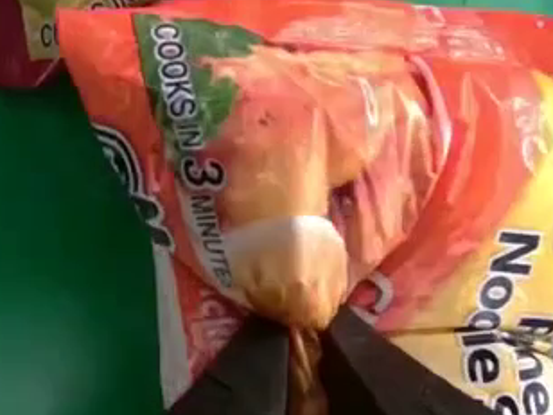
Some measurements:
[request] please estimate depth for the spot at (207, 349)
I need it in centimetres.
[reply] 9.5 centimetres
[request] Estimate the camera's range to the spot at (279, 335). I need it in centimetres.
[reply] 8.8 centimetres
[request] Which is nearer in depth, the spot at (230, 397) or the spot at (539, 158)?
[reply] the spot at (230, 397)
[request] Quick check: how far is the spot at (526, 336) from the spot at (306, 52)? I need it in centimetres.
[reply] 6.5 centimetres
